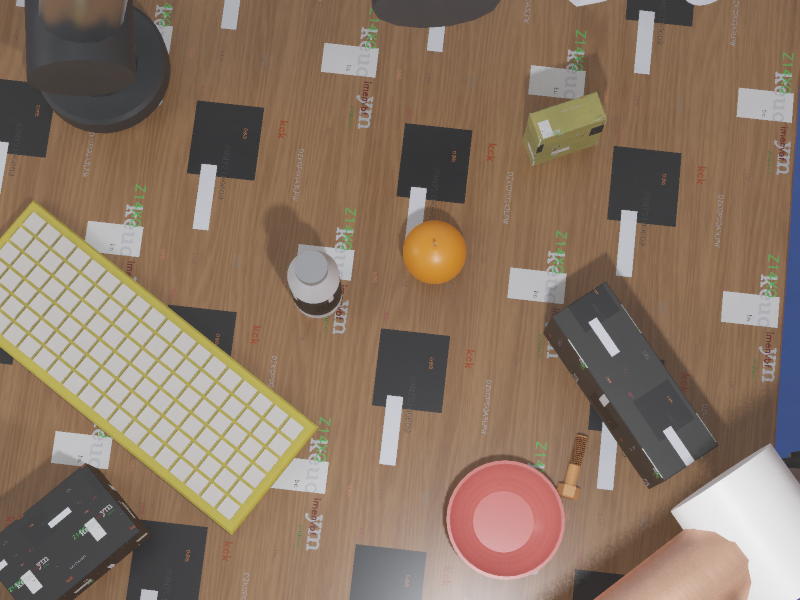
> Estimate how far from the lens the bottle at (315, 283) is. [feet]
Maybe 4.8 feet.
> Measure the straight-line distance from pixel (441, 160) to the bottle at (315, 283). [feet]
About 0.7 feet, straight-line.
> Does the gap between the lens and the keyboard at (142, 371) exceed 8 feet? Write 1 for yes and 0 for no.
0
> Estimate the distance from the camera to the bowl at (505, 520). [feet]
The depth is 5.0 feet.
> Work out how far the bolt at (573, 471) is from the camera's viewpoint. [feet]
The depth is 5.0 feet.
